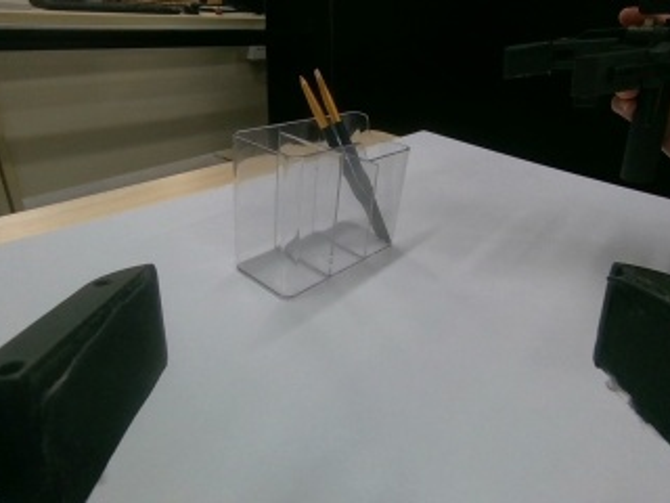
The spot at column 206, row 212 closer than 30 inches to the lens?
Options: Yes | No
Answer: Yes
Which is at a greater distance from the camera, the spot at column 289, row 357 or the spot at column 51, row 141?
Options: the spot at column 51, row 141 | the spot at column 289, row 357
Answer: the spot at column 51, row 141
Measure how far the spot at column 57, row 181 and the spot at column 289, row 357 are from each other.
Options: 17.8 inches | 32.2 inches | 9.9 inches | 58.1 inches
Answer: 58.1 inches
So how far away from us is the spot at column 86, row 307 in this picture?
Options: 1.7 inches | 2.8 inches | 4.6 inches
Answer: 2.8 inches
